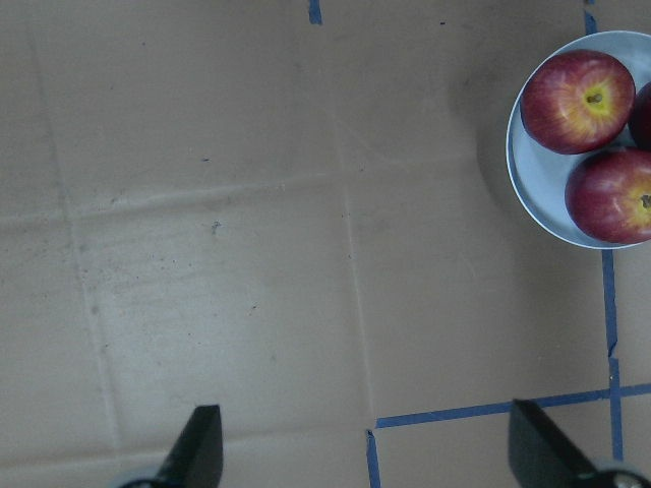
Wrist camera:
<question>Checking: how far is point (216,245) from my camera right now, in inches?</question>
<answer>Its depth is about 16.9 inches.</answer>
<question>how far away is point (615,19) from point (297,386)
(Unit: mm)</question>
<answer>About 435 millimetres apart.</answer>
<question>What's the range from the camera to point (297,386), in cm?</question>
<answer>About 44.4 centimetres.</answer>
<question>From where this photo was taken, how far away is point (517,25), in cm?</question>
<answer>The depth is 40.8 centimetres.</answer>
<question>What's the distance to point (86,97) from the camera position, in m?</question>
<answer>Approximately 0.414 metres.</answer>
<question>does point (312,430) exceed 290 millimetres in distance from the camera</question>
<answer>Yes</answer>
